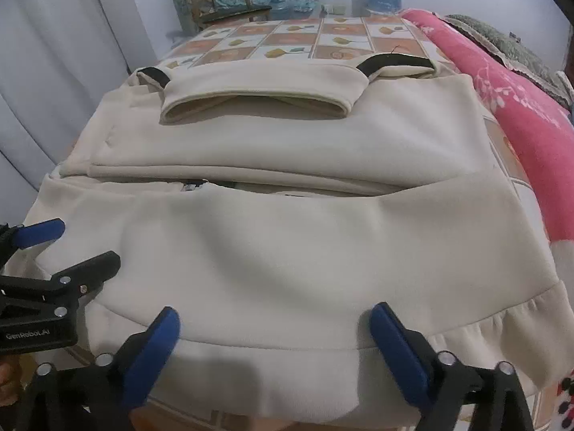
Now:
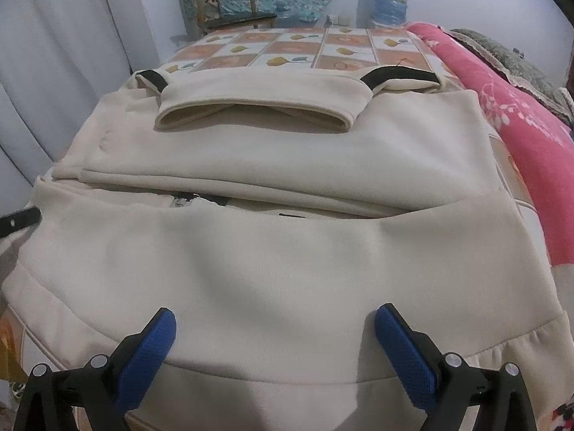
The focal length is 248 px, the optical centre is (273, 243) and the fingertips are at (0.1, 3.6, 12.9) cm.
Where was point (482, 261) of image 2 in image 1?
[478, 234]
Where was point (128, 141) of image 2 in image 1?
[134, 135]
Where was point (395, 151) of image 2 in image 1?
[391, 134]
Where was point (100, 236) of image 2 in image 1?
[110, 226]
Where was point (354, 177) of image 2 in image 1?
[354, 159]
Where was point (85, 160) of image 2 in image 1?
[92, 156]
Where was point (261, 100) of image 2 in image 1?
[262, 91]
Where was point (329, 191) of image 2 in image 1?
[331, 172]
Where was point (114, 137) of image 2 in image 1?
[119, 133]
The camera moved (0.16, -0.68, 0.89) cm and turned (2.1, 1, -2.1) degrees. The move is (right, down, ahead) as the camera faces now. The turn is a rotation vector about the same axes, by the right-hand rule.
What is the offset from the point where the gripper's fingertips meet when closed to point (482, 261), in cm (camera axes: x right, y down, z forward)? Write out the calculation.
In image 1: (478, 234)
Lens distortion: too large to triangulate
Depth by eye: about 9.8 cm
Right of the camera: about 11.2 cm
Down from the camera: about 1.0 cm
Offset = (right, down, depth) - fingertips = (11.2, 1.0, 9.8) - (0.1, 3.6, 12.9) = (11.1, -2.6, -3.1) cm
Between the fingers? no
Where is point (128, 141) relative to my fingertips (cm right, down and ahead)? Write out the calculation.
In image 1: (134, 135)
Lens distortion: too large to triangulate
Depth by eye: about 19.2 cm
Right of the camera: about -13.8 cm
Down from the camera: about -9.6 cm
Offset = (right, down, depth) - fingertips = (-13.8, -9.6, 19.2) - (0.1, 3.6, 12.9) = (-13.9, -13.2, 6.3) cm
Between the fingers? no
